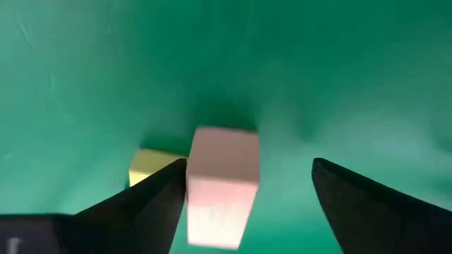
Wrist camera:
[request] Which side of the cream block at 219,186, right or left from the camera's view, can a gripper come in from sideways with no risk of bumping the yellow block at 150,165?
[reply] Right
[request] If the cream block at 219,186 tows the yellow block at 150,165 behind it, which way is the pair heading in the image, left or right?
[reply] Right
